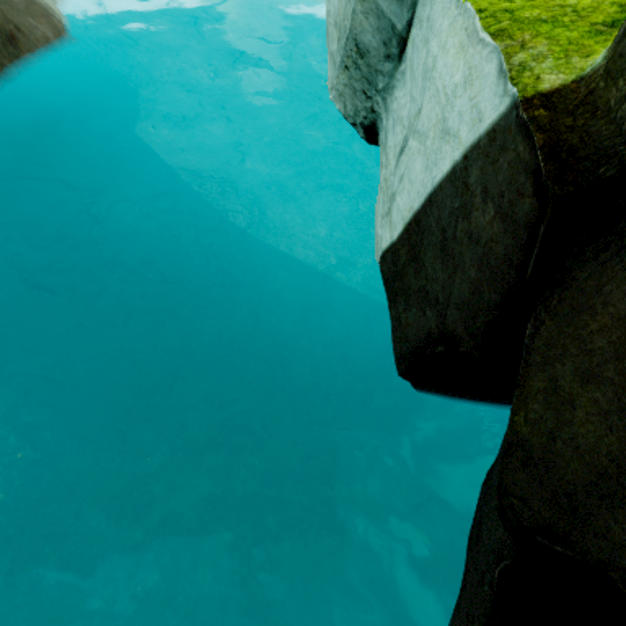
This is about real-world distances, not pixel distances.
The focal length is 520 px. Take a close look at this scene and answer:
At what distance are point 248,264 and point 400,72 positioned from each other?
261cm

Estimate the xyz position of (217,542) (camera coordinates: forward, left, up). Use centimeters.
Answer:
(364, 65, -156)

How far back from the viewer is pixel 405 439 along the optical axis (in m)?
4.27

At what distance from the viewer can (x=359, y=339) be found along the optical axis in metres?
4.91

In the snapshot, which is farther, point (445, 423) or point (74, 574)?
point (445, 423)

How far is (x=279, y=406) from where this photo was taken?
4365mm

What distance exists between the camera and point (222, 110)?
743cm

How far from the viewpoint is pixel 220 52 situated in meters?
8.65

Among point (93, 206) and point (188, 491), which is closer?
point (188, 491)

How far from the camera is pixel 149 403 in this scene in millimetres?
4227

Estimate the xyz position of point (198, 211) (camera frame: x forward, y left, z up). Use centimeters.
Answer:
(572, 125, 112)

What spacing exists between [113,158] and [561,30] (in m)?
5.46

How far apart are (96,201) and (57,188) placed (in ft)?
1.39

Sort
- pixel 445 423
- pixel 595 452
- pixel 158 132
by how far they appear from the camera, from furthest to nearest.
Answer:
pixel 158 132 > pixel 445 423 > pixel 595 452

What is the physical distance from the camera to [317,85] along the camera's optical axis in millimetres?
8217

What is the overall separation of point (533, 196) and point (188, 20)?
30.2 feet

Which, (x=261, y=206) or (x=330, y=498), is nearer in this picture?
(x=330, y=498)

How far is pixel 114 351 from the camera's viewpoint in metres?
4.45

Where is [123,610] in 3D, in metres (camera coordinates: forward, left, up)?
(3.33, 1.17, -1.84)

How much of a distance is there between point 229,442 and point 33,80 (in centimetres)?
550

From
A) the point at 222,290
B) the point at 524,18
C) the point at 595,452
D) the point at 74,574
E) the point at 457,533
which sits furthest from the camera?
the point at 222,290

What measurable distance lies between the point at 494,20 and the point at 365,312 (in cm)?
317

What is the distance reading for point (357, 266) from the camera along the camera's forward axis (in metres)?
5.56
